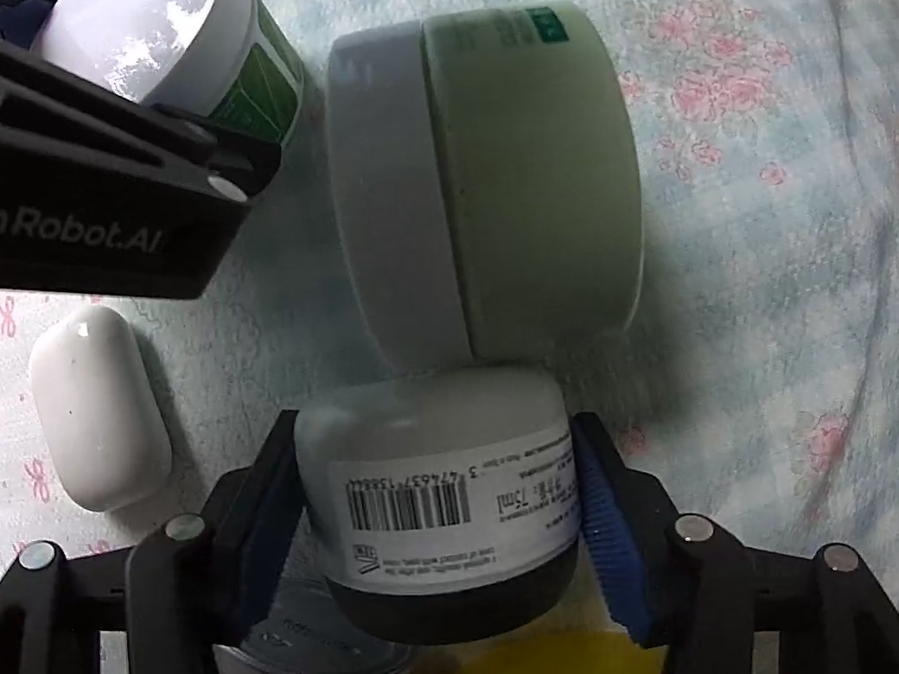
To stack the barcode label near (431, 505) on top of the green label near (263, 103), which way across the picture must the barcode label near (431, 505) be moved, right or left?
left
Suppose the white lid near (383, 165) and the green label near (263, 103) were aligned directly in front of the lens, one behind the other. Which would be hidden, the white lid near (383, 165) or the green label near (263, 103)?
the green label
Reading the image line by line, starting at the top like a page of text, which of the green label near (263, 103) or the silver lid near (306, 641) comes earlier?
the green label
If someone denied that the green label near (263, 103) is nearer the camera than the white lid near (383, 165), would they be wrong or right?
right
